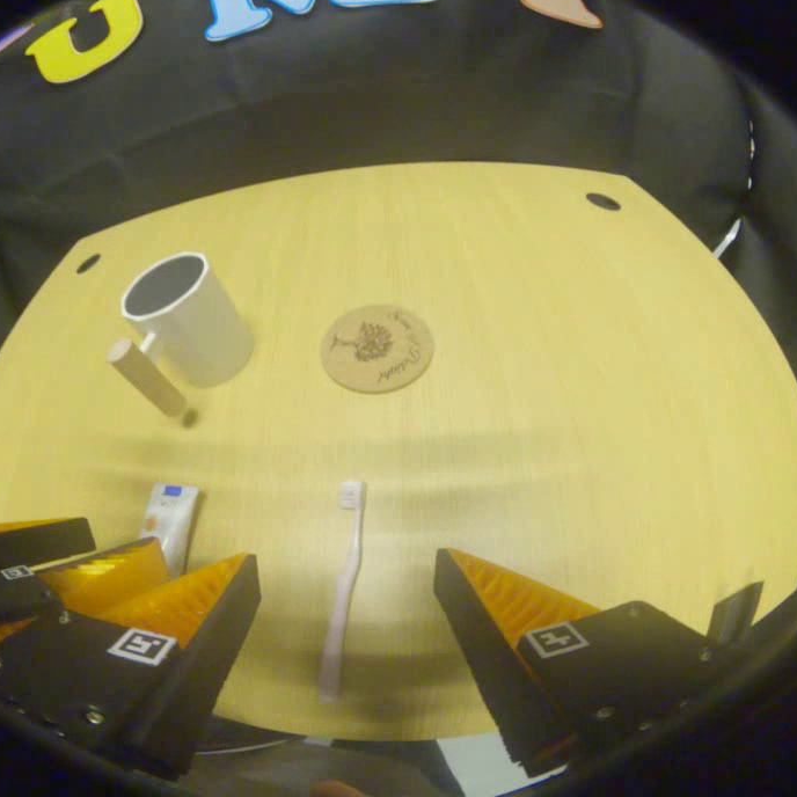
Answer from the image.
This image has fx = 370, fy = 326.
The round cork coaster is roughly 3.4 inches across.
From the viewpoint of this photo, the cup is 8.6 inches away.
Seen from the camera, the toothbrush lies at a depth of 8.8 inches.
